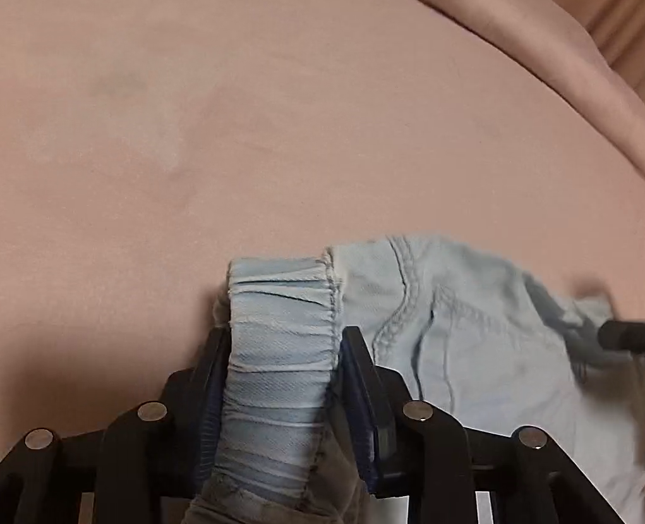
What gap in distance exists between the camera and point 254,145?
0.646 ft

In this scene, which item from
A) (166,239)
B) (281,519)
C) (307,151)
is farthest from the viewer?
(307,151)

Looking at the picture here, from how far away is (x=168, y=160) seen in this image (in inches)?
6.66

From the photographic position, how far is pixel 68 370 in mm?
111

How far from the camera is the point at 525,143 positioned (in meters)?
0.366

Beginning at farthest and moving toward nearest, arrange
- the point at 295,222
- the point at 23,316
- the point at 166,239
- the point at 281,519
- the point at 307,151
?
the point at 307,151
the point at 295,222
the point at 166,239
the point at 23,316
the point at 281,519

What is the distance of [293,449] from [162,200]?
0.117m

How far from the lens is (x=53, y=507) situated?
0.045 m

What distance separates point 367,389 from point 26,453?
0.237 ft

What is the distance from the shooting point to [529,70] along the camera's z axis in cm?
53.8

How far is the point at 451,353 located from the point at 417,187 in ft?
0.395

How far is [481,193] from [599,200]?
272 millimetres

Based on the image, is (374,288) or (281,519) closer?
(281,519)

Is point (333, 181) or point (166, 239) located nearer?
point (166, 239)

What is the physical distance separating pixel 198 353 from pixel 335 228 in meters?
0.091

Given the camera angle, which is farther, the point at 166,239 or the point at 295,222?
the point at 295,222

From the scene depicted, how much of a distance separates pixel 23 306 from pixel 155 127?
10.9 centimetres

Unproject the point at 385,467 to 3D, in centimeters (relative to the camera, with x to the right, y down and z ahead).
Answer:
(1.2, 3.8, 6.5)

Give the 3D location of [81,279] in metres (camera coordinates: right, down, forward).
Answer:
(-0.090, 0.008, 0.127)

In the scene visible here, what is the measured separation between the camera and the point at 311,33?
0.944 ft

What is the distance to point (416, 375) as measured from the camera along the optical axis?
14.4 centimetres

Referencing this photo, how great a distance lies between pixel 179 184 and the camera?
16.6 centimetres

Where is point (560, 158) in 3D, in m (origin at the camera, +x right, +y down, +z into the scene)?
(0.289, -0.117, 0.398)
